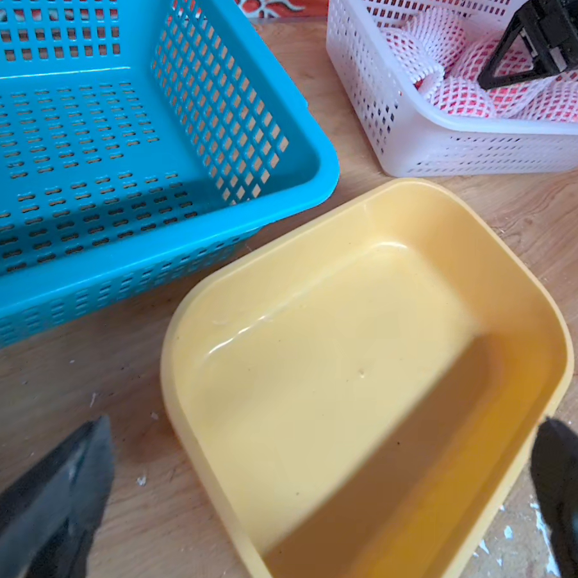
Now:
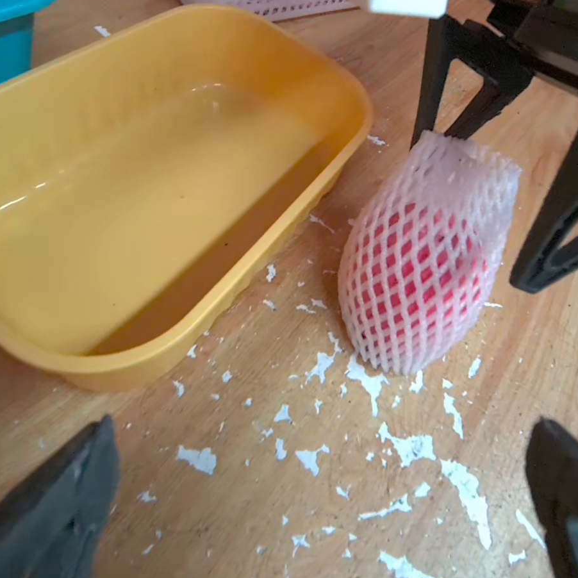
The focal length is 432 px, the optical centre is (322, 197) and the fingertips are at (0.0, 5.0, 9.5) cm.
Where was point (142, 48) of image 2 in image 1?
[358, 214]
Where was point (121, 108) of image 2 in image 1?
[323, 260]
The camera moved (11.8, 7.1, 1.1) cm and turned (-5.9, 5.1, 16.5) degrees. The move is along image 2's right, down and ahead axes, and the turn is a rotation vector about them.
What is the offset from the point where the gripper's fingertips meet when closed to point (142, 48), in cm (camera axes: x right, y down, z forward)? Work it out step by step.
In image 1: (358, 214)
Lens distortion: small
Without the rotation = (358, 214) rotated by (5.9, -5.1, -16.5) degrees = (317, 165)
Shift in x = 317 - 142 = 175 px
Pixels from centre = 317 - 322 = -5 px
Depth = (focal length · move right - pixels from centre · move ahead) / shift = (432 · 11.8 - (-5) · 1.1) / 175 = (5097.6 - (-5.5)) / 175 = 5103.1 / 175 = 29.2 cm
Right of the camera ≈ -12.2 cm
Down from the camera ≈ -9.5 cm
From the fingertips = (right, down, depth) - fingertips = (-12.2, -9.5, 29.2) - (0.0, 5.0, 9.5) = (-12.2, -14.5, 19.7) cm
Would closing now pinch that exact spot? no
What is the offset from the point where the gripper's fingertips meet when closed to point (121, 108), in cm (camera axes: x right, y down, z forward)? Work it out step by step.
In image 1: (323, 260)
Lens distortion: small
Without the rotation = (323, 260) rotated by (5.9, -5.1, -16.5) degrees = (297, 218)
Shift in x = 297 - 121 = 176 px
Pixels from centre = 297 - 322 = -25 px
Depth = (focal length · move right - pixels from centre · move ahead) / shift = (432 · 11.8 - (-25) · 1.1) / 176 = (5097.6 - (-27.5)) / 176 = 5125.1 / 176 = 29.1 cm
Right of the camera ≈ -13.6 cm
Down from the camera ≈ -5.6 cm
From the fingertips = (right, down, depth) - fingertips = (-13.6, -5.6, 29.1) - (0.0, 5.0, 9.5) = (-13.6, -10.6, 19.6) cm
Would closing now pinch that exact spot? no
